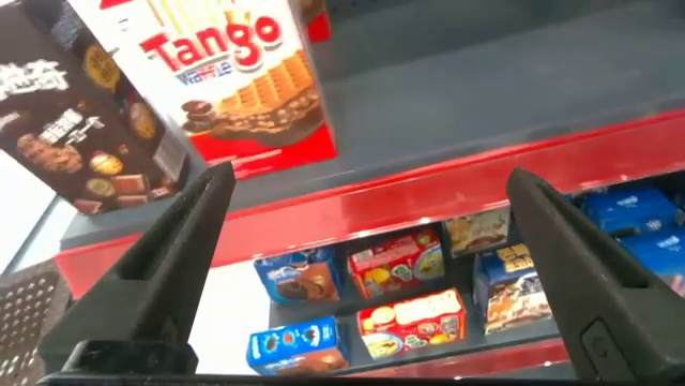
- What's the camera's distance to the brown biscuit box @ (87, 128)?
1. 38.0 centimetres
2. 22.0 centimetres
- 2
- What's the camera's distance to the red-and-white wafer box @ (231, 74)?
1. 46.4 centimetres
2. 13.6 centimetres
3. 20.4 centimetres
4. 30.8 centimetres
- 3
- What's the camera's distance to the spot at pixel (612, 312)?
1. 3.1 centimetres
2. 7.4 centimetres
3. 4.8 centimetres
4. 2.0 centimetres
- 2
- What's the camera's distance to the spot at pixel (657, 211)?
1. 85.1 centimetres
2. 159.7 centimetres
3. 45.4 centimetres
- 3
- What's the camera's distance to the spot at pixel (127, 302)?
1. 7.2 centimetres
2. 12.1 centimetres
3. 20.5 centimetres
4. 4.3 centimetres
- 1
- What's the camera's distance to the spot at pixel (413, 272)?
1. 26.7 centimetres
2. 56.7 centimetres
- 2
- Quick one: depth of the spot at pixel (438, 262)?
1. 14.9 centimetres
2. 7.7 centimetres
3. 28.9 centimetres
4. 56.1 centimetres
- 4
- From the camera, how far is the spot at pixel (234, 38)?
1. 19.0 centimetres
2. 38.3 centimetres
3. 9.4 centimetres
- 1
